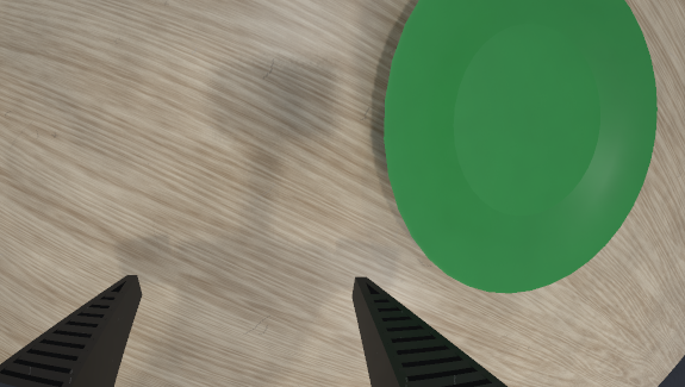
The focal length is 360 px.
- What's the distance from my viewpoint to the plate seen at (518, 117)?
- 17.2 centimetres
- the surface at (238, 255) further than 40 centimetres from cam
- no
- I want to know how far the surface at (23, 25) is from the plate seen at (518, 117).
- 26.7 centimetres
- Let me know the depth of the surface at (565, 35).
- 15.9 centimetres
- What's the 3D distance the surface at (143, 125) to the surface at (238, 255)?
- 8.5 centimetres
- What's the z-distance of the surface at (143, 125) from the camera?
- 15.1 centimetres
